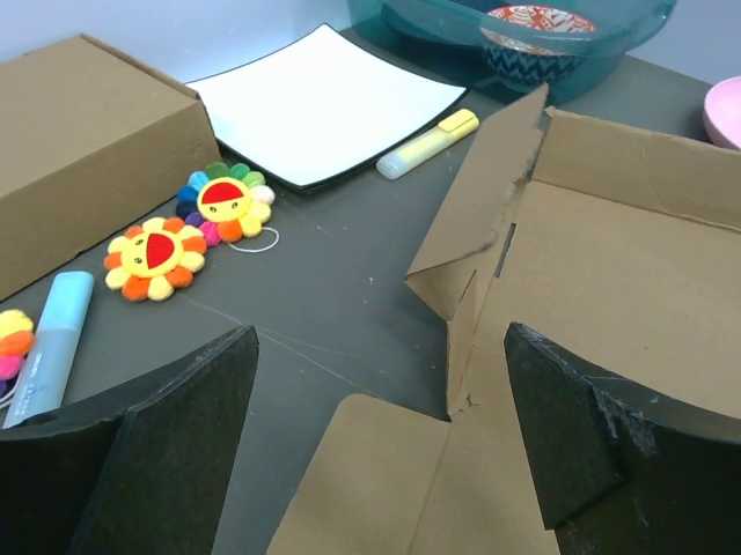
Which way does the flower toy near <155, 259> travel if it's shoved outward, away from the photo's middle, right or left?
left
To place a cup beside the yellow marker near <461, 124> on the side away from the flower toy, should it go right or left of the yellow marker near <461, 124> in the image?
right
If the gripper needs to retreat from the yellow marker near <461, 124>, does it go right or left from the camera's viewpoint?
left
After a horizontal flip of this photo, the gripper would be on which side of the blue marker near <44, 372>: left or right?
left
